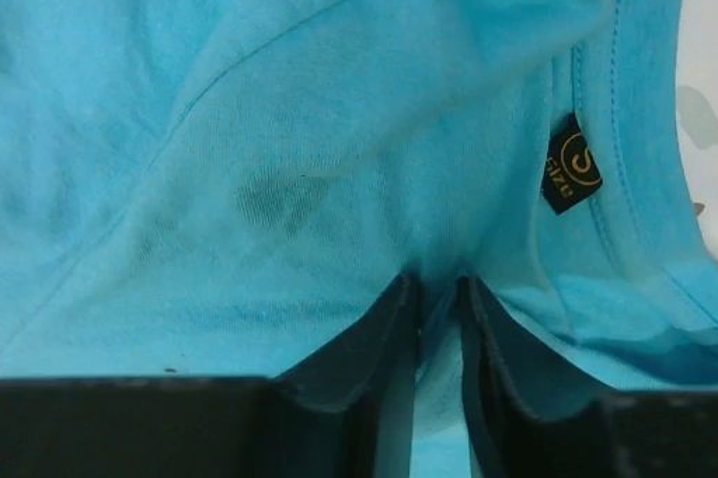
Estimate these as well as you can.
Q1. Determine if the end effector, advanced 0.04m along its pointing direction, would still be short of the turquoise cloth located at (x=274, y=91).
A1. no

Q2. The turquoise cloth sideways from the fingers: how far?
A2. left: 0.035m

